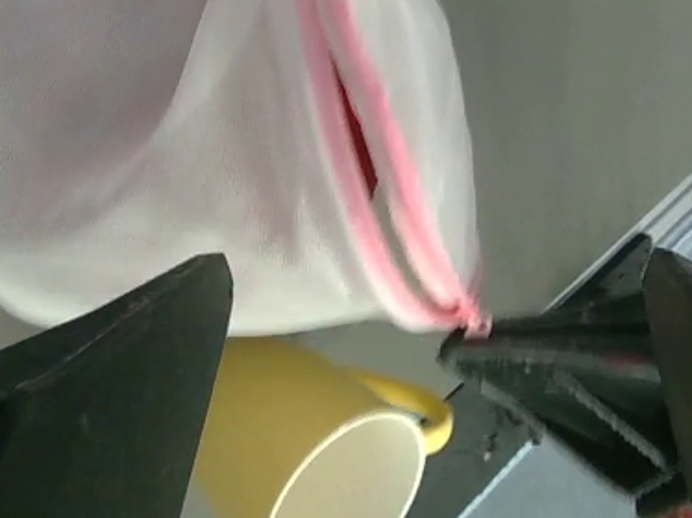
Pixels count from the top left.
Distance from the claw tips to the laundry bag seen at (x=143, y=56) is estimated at 12 centimetres.
